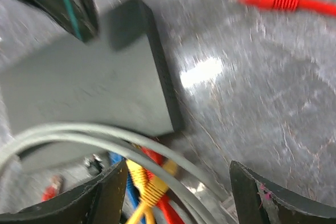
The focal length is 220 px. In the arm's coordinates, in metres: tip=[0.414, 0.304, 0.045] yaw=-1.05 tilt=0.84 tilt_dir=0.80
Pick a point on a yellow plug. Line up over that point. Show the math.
Yellow plug: at (149, 188)
Where the gripper would land: (179, 167)
Offset right in the picture ≈ -0.024 m
Offset up in the picture ≈ -0.018 m
Picture right, in the arm's axes = (cos(yaw), sin(yaw)) = (cos(-1.05), sin(-1.05)) = (0.498, -0.867)
Picture up, in the arm's axes = (-sin(yaw), cos(yaw)) = (0.867, 0.498)
Move = offset right × picture right + offset up × picture up = -0.024 × (0.498, -0.867) + (-0.018) × (0.867, 0.498) = (-0.028, 0.012) m
Target = tip + move = (0.414, 0.304) + (-0.028, 0.012) = (0.386, 0.316) m
Distance to move = √((-0.028)² + 0.012²) = 0.030 m
Lined up already (within 0.02 m)? 0.030 ≥ 0.02, so no
